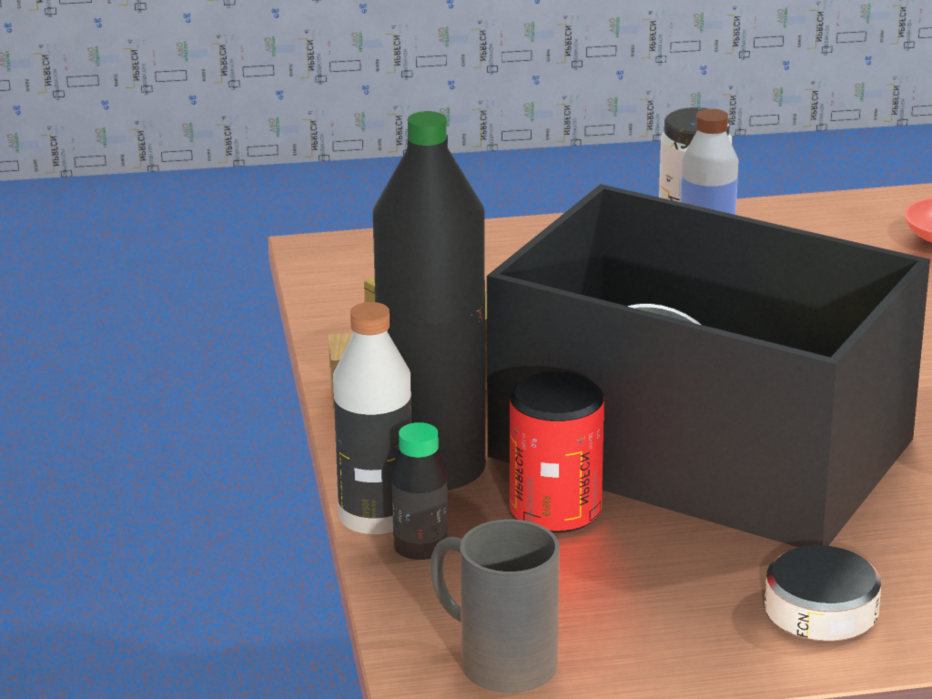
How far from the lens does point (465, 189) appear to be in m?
1.854

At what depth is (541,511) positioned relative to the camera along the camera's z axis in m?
1.881

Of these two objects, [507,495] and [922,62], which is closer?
[507,495]

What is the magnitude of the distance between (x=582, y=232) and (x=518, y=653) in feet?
1.544

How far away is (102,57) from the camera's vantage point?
425.4 centimetres

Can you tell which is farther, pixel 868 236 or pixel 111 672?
pixel 111 672

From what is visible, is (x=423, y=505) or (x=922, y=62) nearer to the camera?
(x=423, y=505)

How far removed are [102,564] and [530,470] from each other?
4.893 feet

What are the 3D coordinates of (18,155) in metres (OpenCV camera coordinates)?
(-0.810, -0.352, 4.322)

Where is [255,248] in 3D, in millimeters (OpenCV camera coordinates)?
(-361, -172, 4088)

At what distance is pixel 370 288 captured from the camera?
212.3cm

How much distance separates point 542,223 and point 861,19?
218.1 cm

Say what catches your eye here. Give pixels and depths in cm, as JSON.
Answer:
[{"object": "can", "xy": [556, 450], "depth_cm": 185.2}]

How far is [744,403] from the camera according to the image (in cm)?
184.0

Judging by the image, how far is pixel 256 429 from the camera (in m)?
3.557

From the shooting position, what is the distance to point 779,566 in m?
1.787

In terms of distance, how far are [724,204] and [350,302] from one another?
1.198 feet

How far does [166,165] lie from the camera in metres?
4.369
